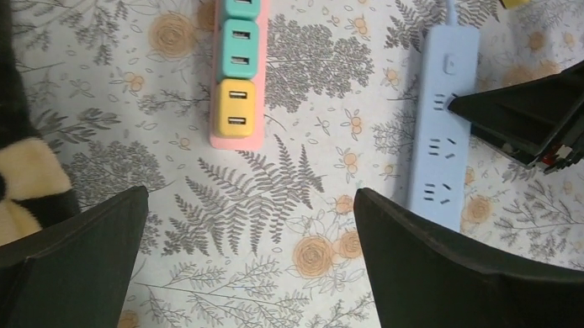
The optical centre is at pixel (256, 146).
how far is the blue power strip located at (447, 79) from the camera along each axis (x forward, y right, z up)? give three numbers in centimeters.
[34.4, 18.2, 6.5]
